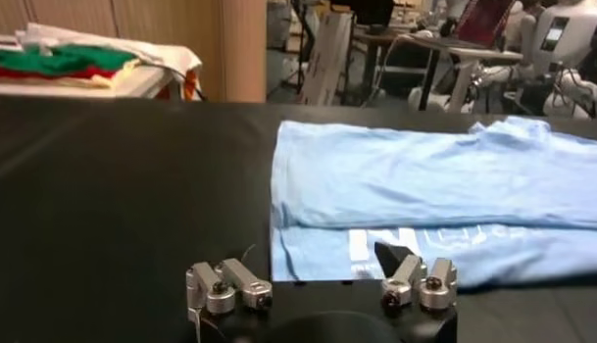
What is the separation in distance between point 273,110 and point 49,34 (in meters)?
0.553

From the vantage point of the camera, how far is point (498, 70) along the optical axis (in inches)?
77.60

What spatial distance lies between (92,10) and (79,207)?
161.0 cm

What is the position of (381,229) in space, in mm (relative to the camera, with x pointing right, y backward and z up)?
(74, -285, -52)

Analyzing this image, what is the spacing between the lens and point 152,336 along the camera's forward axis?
190 millimetres

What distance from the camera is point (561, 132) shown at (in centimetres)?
55.0

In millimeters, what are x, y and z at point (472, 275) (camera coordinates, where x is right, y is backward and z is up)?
(133, -240, -79)

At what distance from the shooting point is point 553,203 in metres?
0.338

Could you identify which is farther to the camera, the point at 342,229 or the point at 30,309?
the point at 342,229

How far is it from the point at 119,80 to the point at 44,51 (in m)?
0.139

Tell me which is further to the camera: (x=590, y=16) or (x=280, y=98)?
(x=280, y=98)

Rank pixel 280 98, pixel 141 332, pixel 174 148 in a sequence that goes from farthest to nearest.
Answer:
pixel 280 98 > pixel 174 148 > pixel 141 332

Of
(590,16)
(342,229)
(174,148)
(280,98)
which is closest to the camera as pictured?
(342,229)

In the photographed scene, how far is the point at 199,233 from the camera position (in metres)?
0.272

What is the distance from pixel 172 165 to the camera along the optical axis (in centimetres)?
36.8

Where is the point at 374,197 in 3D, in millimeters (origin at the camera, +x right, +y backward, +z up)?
(79, -330, -27)

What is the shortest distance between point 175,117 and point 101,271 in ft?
1.035

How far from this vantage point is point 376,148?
0.431 meters

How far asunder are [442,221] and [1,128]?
0.547 m

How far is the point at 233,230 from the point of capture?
0.277 meters

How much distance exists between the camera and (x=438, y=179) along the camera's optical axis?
1.212 feet

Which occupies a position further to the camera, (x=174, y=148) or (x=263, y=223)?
(x=174, y=148)

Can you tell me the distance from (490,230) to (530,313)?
8.8 centimetres
